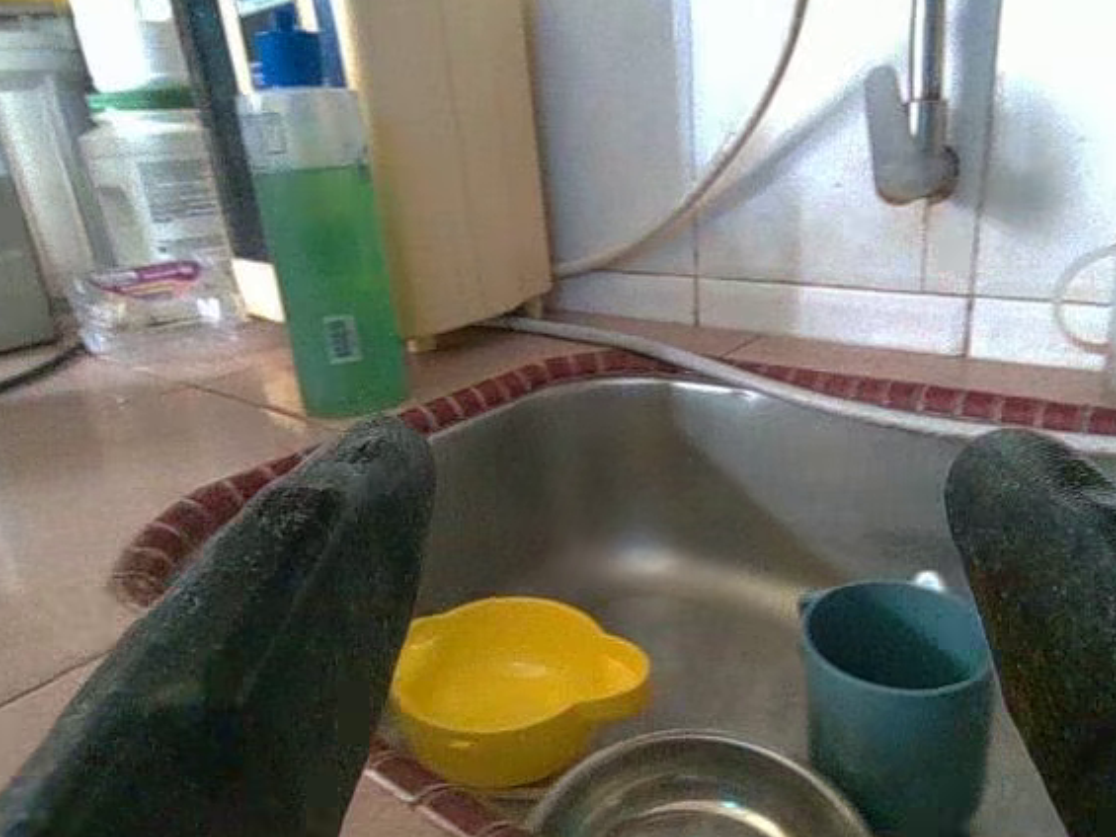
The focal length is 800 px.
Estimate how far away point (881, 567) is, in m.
0.45
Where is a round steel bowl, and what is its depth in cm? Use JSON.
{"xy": [714, 826], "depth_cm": 35.3}
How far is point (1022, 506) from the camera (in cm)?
8.6
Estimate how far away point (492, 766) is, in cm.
35.1
